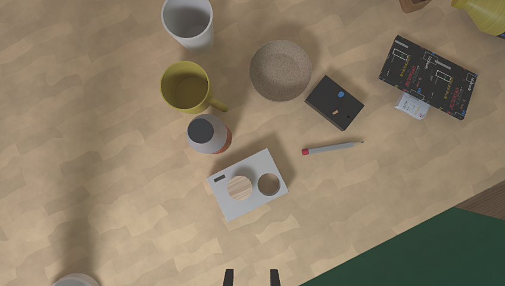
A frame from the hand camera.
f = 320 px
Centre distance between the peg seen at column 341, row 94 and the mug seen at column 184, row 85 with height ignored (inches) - 9.8 in
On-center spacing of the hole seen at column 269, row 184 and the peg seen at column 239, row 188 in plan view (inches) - 1.9 in
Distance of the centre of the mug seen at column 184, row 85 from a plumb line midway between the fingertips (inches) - 7.8 in
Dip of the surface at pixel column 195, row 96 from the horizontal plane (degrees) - 0°
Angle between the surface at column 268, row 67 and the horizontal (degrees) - 0°
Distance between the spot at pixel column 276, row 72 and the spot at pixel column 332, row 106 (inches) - 4.4 in
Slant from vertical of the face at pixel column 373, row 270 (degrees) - 0°
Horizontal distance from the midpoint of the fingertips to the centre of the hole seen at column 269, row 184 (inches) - 1.2 in
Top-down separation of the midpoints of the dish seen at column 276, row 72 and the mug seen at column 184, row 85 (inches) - 5.9 in
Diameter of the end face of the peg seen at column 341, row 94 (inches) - 0.3 in
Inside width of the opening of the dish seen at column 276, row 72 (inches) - 4.0 in
